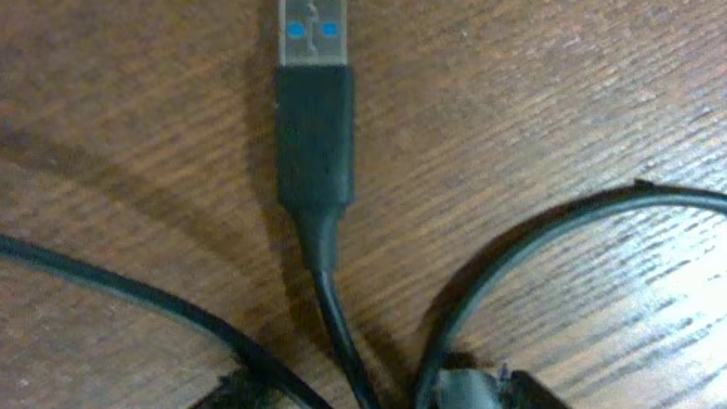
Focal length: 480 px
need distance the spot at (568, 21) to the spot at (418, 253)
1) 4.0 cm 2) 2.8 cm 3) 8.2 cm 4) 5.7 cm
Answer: 4
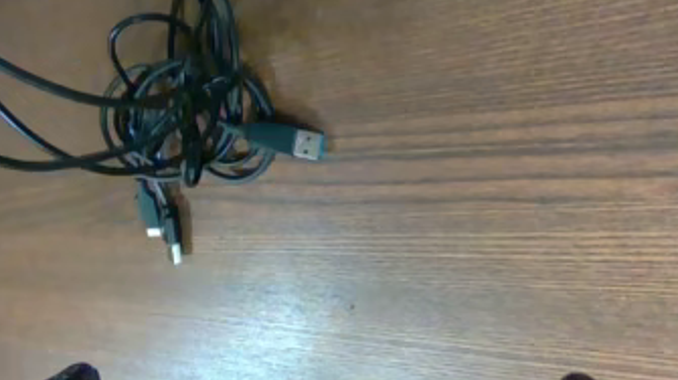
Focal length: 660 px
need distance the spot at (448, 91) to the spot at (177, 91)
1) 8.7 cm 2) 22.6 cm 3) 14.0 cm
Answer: 3
